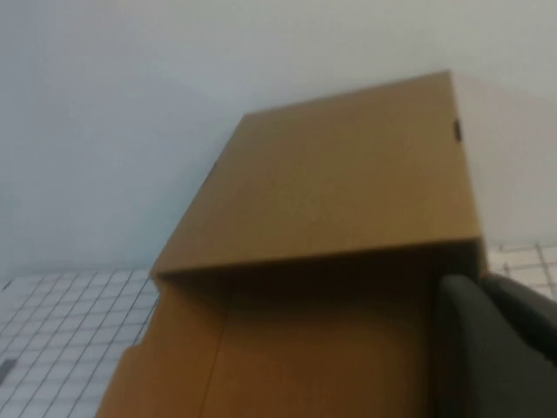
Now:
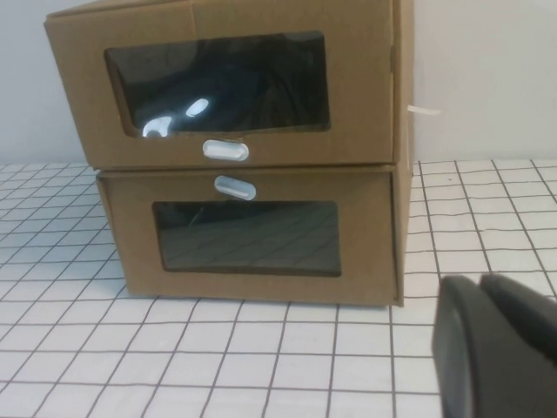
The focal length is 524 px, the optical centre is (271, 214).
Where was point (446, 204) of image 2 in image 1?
hidden
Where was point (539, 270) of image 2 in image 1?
out of view
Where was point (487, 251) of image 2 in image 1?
out of view
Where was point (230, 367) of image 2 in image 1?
out of view
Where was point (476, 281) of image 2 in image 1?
on the gripper
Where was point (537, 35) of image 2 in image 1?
out of view
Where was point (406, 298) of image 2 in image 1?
out of view
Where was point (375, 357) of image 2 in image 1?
out of view
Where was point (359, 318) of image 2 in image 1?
out of view
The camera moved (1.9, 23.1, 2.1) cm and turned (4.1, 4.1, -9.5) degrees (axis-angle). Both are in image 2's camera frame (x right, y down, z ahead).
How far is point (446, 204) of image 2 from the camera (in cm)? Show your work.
Same point in image 1: hidden, so can't triangulate
Estimated depth ≈ 67.6 cm
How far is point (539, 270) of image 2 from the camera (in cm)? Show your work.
Same point in image 1: out of view, so can't triangulate
Estimated depth ≈ 52.9 cm
